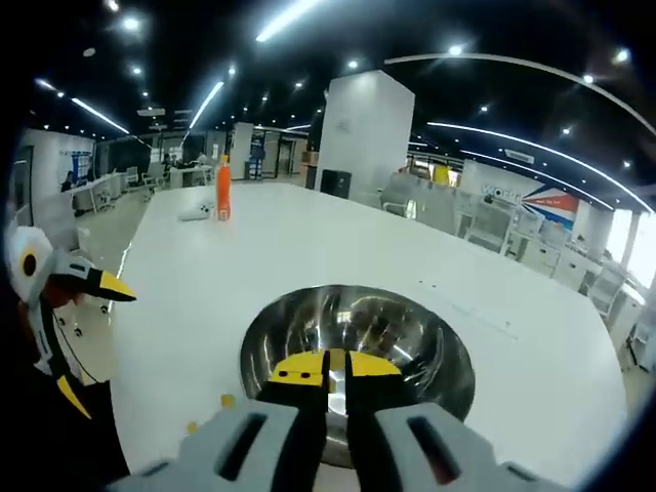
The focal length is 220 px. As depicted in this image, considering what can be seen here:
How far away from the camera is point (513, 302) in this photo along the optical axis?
0.407 metres

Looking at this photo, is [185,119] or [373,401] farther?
[185,119]

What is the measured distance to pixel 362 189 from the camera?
287.2 cm

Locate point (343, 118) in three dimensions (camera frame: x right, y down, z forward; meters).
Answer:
(0.079, -1.957, 2.852)

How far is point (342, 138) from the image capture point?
2944 mm

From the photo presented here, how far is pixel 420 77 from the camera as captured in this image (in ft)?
8.078

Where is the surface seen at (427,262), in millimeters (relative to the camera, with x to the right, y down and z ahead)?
(255, 43, 582)

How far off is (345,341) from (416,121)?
18.515ft

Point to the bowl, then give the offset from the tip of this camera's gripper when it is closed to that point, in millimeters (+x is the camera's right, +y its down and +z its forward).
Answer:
[410,328], offset (63, 28, 76)

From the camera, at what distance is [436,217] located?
2.038m

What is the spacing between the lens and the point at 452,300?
0.406 meters

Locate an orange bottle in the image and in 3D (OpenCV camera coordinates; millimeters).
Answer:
[222,188], at (-397, -205, 647)

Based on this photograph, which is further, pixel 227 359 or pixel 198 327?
pixel 198 327

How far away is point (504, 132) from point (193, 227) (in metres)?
5.496

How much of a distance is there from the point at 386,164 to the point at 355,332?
125.97 inches

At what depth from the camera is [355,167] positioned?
289.0 cm

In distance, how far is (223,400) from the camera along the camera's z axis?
0.162 m

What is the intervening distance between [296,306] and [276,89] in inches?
195.00

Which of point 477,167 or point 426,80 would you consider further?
point 477,167
